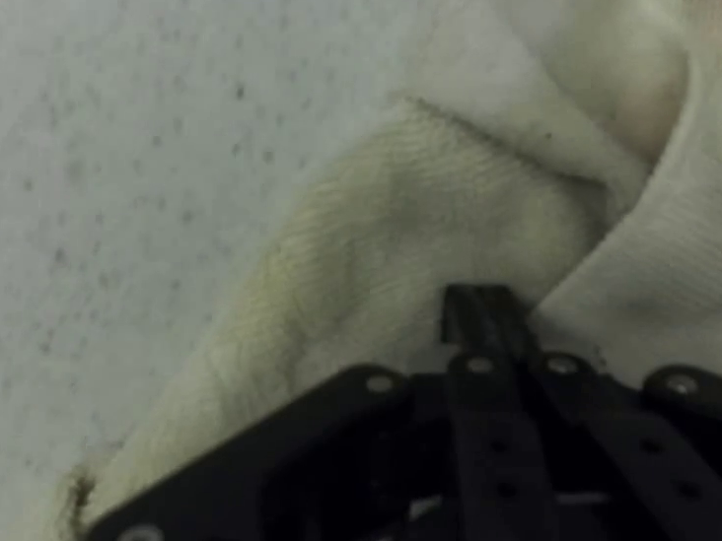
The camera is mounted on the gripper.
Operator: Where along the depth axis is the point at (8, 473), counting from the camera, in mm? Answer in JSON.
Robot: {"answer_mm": 158}
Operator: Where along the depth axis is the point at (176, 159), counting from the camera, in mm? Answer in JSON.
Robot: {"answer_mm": 150}
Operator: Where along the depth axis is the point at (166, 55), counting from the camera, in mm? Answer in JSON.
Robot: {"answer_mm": 145}
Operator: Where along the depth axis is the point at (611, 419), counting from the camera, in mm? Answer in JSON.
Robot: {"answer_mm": 105}
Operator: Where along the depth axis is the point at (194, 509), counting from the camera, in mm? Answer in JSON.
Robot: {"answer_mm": 92}
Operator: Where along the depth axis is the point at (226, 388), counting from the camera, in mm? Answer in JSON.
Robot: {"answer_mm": 156}
